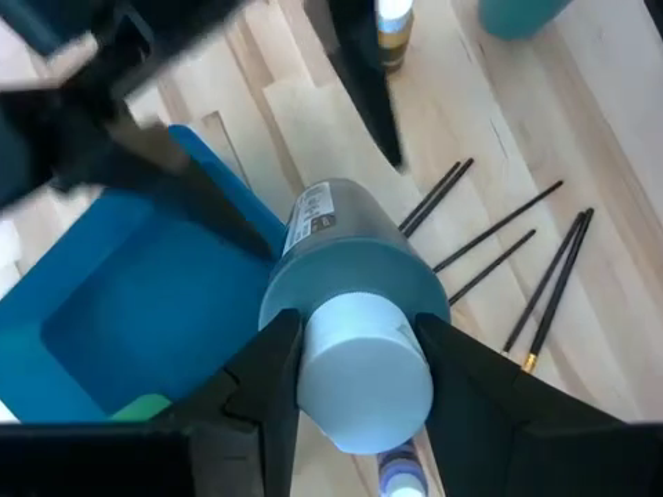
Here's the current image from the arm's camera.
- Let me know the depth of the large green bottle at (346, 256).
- Its depth is about 10.6 centimeters.
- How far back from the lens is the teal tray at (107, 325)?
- Roughly 39.7 centimeters from the viewpoint.
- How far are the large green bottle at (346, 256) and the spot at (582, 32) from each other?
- It's about 38.8 centimeters.
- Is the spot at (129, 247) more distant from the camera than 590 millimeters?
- No
